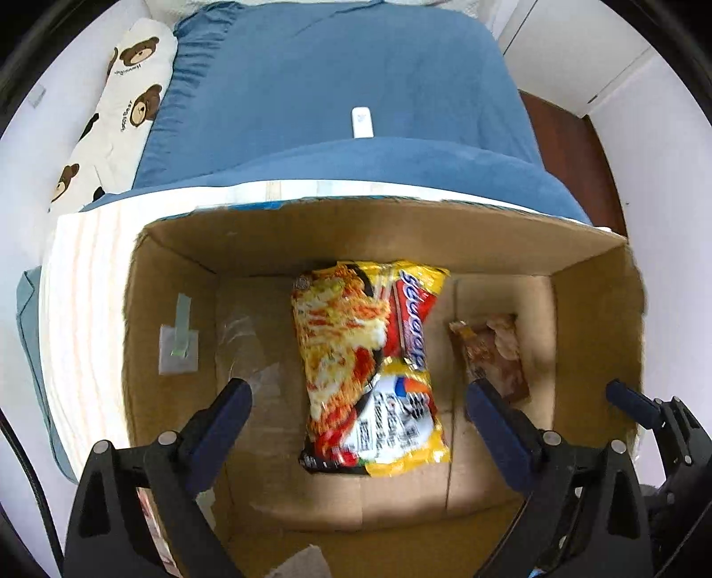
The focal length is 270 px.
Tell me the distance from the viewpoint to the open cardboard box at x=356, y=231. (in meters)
about 0.143 m
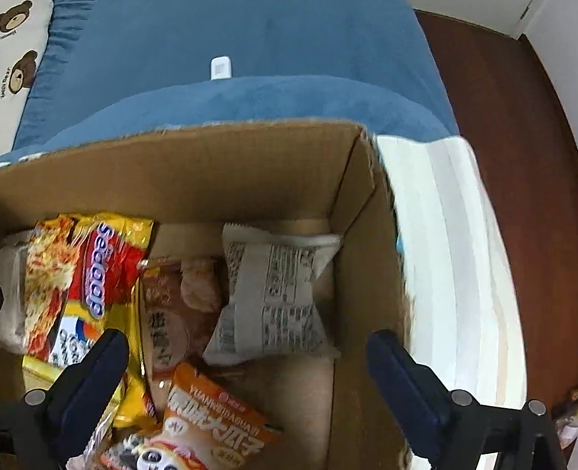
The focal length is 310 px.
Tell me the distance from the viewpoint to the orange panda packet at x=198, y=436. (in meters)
about 0.157 m
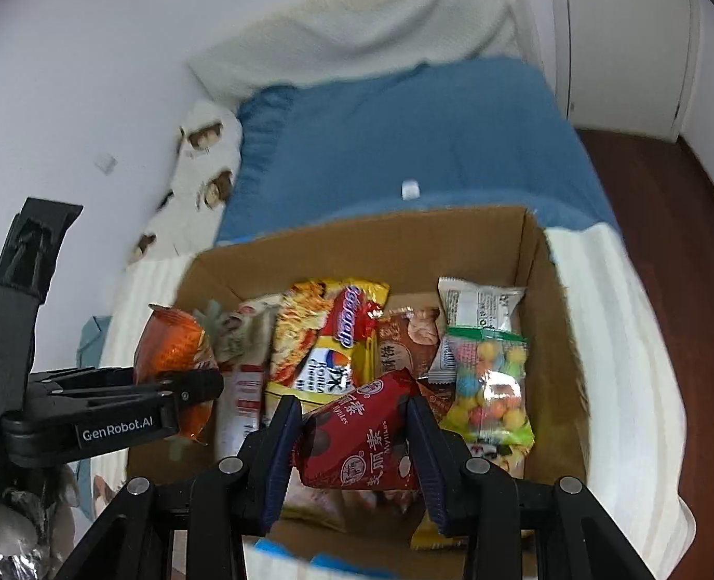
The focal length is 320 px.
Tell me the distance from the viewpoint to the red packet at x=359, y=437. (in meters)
about 0.102 m
